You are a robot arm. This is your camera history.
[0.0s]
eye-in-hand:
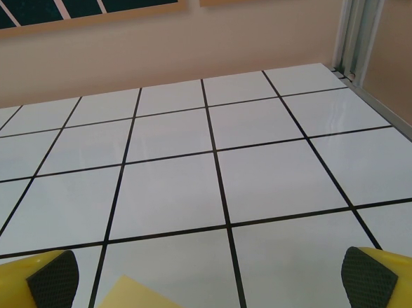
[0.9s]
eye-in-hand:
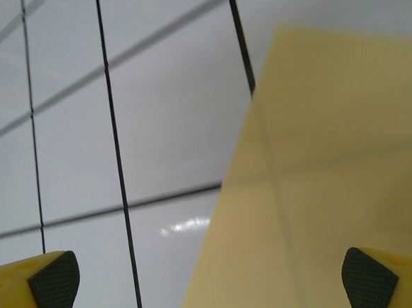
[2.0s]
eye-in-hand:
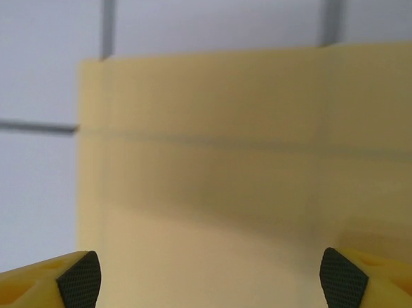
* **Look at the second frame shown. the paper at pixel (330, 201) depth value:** 0.12 m
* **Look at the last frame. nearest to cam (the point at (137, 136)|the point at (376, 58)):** The point at (376, 58)
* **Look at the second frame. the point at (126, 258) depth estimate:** 0.18 m
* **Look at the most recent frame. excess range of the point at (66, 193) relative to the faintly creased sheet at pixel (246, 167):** 0.04 m
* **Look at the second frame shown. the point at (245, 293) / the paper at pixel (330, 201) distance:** 0.06 m
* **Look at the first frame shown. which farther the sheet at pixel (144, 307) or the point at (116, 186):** The point at (116, 186)
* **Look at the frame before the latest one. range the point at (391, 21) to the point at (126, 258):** 0.18 m
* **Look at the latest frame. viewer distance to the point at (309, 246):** 0.11 m
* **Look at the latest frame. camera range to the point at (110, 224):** 0.14 m
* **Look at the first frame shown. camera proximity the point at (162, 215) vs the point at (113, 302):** The point at (113, 302)
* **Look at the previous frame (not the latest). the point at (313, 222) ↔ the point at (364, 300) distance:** 0.04 m
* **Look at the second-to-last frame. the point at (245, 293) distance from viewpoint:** 0.13 m
